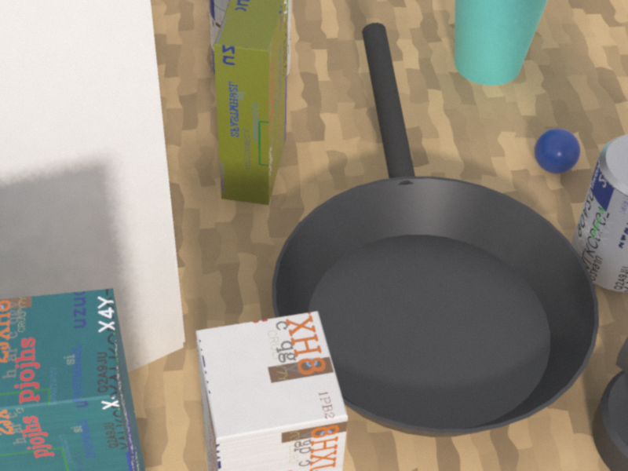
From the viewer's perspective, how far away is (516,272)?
0.847m

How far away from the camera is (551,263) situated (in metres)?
0.823

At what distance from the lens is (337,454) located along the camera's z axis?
560mm

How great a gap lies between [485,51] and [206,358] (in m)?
0.524

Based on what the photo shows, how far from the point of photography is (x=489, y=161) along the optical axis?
0.936 metres

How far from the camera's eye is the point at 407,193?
0.859 meters

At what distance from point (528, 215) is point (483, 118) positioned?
16.7cm

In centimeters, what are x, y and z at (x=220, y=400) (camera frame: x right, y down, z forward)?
(-4.7, 8.4, 53.7)

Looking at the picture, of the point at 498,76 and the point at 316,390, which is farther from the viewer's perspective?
the point at 498,76

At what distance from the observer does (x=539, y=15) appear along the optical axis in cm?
95.3

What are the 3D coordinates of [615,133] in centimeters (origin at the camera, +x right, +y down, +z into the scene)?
(27.5, -9.3, 96.6)

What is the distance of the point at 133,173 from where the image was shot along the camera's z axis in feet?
2.102

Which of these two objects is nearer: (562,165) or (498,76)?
(562,165)

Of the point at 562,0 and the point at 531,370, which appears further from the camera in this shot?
the point at 562,0

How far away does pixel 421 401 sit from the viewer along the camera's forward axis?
76.3cm

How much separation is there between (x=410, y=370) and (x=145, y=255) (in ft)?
0.714

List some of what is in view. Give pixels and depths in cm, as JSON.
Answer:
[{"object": "box", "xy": [251, 97], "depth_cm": 80.6}, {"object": "pan", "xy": [437, 291], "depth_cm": 83.1}, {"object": "ball", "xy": [556, 151], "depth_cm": 90.0}]

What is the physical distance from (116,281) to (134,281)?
14 mm
